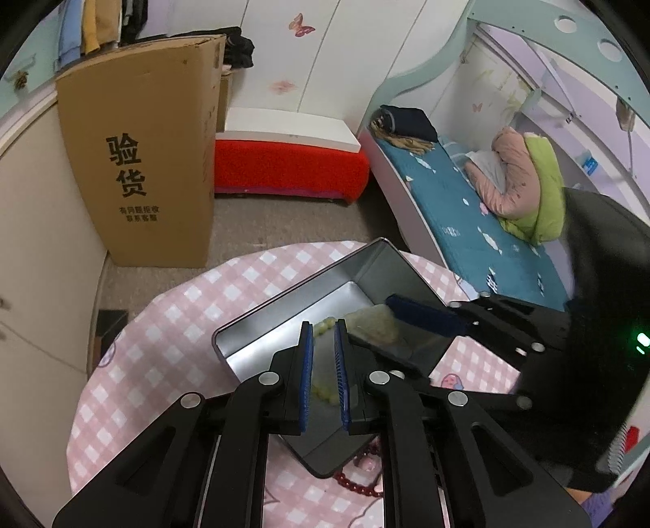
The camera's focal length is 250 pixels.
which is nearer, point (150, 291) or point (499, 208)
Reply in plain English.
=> Should be point (150, 291).
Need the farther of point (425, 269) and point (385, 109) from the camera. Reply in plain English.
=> Point (385, 109) lies farther out.
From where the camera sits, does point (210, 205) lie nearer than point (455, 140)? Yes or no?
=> yes
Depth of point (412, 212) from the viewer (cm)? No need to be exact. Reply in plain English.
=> Close to 95 cm.
